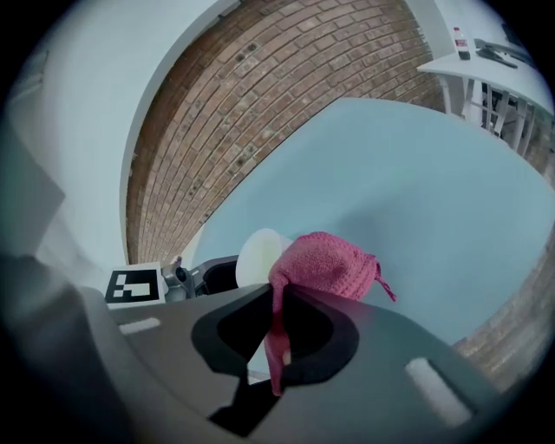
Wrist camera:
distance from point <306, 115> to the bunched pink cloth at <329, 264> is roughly seventy centimetres
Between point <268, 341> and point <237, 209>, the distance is fifty-three centimetres.
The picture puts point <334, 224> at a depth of twenty centimetres.
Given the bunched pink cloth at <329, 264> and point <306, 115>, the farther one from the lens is point <306, 115>.
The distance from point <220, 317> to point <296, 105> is seventy-four centimetres.
